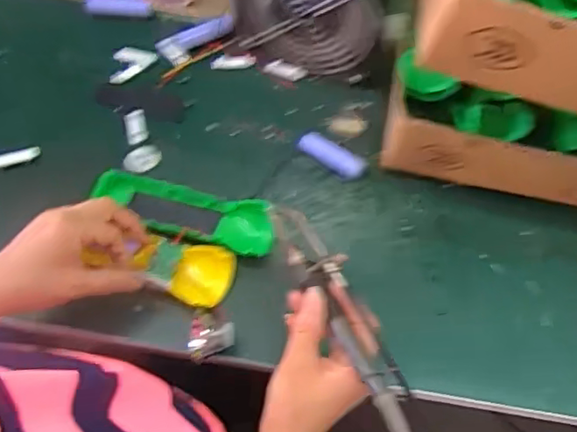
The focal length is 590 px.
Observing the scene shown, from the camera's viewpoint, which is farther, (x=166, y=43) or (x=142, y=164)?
(x=166, y=43)

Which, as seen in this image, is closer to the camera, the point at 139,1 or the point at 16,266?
the point at 16,266

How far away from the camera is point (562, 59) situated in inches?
15.82

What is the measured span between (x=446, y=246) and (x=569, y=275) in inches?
4.61

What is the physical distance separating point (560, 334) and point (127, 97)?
0.48 m

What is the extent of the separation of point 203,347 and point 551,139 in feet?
1.17

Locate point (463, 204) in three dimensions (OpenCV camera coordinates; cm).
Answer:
(17.2, -1.2, 56.6)

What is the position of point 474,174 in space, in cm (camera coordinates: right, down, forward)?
(17.8, -4.0, 55.1)

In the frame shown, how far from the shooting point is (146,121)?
0.61 meters

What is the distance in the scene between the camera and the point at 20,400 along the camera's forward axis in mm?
293

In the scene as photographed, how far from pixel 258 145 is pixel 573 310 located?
341mm

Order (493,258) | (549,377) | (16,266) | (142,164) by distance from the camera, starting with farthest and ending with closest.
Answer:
(142,164), (493,258), (549,377), (16,266)

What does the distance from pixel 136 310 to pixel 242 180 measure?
0.16 meters

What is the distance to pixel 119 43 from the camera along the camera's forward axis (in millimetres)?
667

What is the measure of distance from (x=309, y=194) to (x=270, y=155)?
59 millimetres

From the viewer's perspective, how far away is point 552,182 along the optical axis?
0.53 metres

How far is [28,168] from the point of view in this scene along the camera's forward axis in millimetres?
587

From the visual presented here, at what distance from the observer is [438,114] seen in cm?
52.9

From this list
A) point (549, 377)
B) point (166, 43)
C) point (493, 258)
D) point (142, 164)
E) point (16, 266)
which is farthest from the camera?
point (166, 43)

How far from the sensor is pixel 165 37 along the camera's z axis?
660 millimetres

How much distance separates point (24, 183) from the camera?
1.896ft

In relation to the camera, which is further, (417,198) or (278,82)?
(278,82)

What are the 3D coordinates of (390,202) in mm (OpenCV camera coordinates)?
(100, -13, 566)
